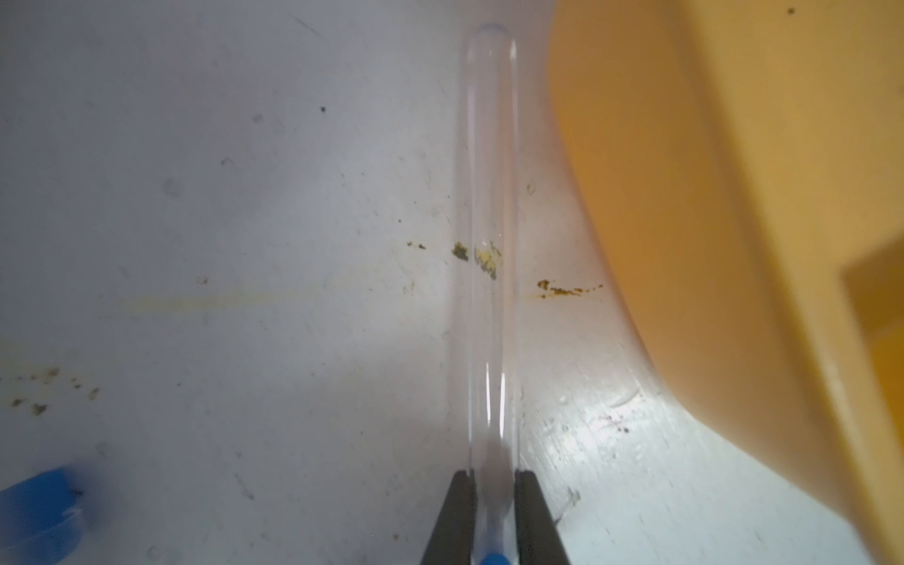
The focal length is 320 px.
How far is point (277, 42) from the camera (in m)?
0.090
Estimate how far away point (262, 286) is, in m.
0.092
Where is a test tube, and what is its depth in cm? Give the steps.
Location: (491, 53)
Opposite edges: (470, 294), (516, 294)
Apparent size = 516 - 470 = 46 px
Actual size: about 1.4 cm
Depth = focal length * actual size / apparent size = 320 * 1.4 / 46 = 9.7 cm
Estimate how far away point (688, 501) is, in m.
0.103
